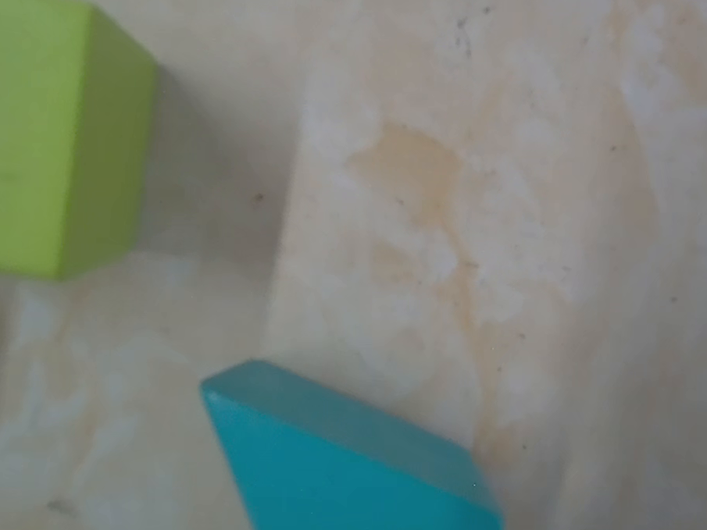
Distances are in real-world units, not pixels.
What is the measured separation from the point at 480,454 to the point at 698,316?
5.5 centimetres

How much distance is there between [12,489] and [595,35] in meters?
0.133

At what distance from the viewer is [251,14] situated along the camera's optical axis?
0.299 ft

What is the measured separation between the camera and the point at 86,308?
0.312ft

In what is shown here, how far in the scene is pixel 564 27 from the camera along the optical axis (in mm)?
98

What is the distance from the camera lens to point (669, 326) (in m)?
0.110

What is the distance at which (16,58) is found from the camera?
0.062m

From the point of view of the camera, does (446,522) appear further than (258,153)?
No

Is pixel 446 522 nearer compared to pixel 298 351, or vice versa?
pixel 446 522

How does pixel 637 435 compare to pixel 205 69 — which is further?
pixel 637 435

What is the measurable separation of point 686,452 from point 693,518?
15mm

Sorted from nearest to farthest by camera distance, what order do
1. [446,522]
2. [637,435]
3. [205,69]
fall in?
[446,522] < [205,69] < [637,435]

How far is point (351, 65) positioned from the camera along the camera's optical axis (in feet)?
0.309

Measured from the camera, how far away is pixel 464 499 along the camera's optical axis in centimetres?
6.9

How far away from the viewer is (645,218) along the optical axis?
0.346ft

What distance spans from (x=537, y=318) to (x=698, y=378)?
0.136 feet

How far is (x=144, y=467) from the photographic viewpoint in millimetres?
101

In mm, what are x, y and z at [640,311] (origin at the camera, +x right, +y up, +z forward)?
(62, -9, 109)

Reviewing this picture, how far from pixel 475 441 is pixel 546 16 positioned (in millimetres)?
80

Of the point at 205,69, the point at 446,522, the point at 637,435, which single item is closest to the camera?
the point at 446,522

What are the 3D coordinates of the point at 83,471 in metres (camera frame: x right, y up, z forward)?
(-0.048, -0.034, 0.100)

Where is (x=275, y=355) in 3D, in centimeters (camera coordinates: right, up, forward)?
(-1.4, -1.6, 10.1)
